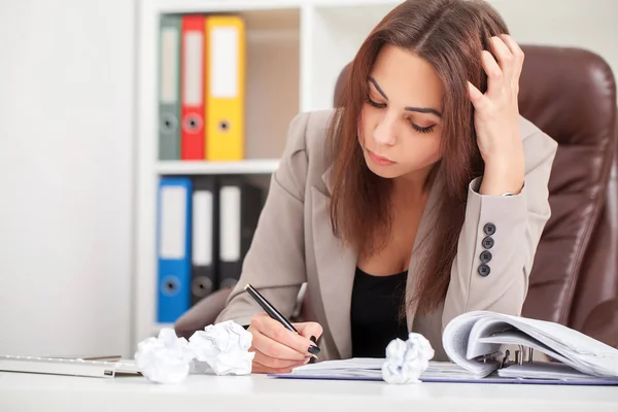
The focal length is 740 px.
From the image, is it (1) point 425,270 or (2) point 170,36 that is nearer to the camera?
(1) point 425,270

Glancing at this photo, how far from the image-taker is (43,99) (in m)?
1.61

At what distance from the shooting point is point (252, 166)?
207 centimetres

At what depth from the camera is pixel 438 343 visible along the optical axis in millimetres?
1255

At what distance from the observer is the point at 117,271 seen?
208 centimetres

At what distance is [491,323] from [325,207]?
562 mm

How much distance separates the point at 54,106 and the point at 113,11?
19.5 inches

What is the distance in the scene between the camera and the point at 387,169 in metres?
1.12

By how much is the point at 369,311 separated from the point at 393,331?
2.4 inches

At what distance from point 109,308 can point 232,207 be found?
0.44 metres

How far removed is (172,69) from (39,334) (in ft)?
2.76

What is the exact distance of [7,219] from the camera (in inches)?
57.5

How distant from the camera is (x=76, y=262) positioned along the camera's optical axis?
1.81 meters

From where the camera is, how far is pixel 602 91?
152 cm

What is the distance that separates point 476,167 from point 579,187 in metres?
0.46

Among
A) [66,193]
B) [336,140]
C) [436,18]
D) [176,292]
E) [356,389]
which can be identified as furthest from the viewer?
[176,292]

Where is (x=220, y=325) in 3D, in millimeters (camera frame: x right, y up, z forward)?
(-95, -130, 803)

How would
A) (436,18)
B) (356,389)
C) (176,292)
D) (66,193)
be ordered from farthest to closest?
(176,292) → (66,193) → (436,18) → (356,389)

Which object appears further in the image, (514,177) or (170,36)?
(170,36)

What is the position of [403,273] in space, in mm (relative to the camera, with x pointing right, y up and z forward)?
(168, -121, 1324)

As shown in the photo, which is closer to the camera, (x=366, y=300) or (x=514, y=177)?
(x=514, y=177)

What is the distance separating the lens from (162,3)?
2.13 meters

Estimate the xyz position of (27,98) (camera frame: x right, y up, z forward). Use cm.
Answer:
(-58, 22, 153)
